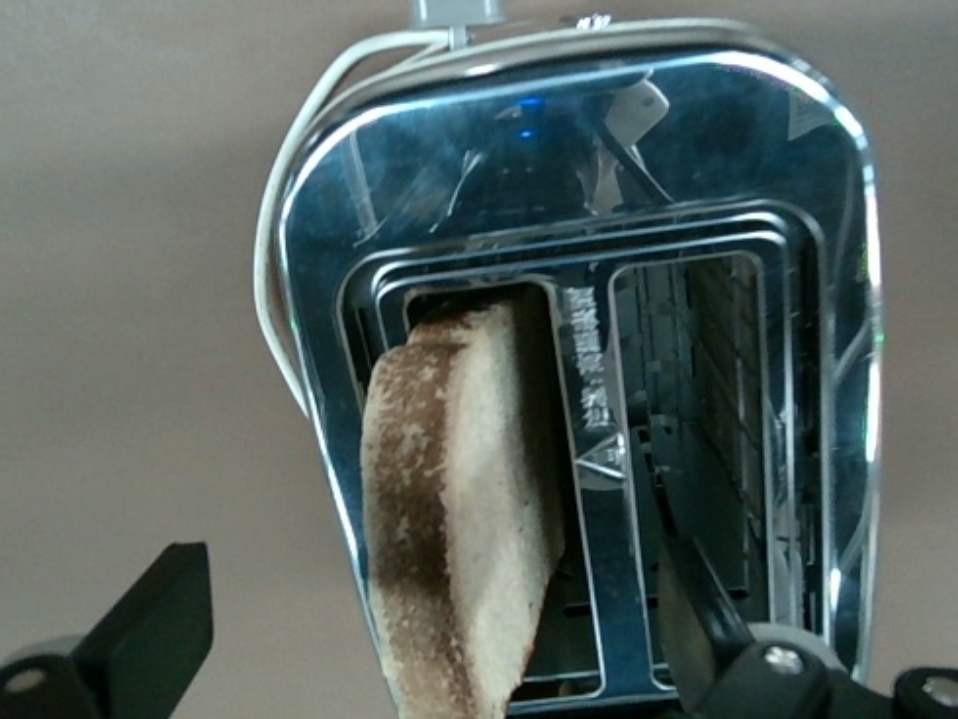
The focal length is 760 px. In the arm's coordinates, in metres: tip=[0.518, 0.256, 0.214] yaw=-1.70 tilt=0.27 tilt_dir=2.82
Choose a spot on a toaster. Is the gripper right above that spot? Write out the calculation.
Toaster: pixel (442, 165)
Spot straight below the gripper: (439, 554)
Error right in the picture ≈ -0.001 m
Error up in the picture ≈ 0.076 m
Picture right, in the arm's axes = (cos(yaw), sin(yaw)) = (cos(-1.70), sin(-1.70)) = (-0.129, -0.992)
Picture up, in the arm's axes = (-sin(yaw), cos(yaw)) = (0.992, -0.129)
Move = error right · picture right + error up · picture up = -0.001 · (-0.129, -0.992) + 0.076 · (0.992, -0.129) = (0.076, -0.009) m
New position = tip + move = (0.518, 0.256) + (0.076, -0.009) = (0.594, 0.247) m
Length of the move = √(0.076² + (-0.009)²) = 0.077 m
Lined up (within 0.02 m)? 0.077 ≥ 0.02, so no
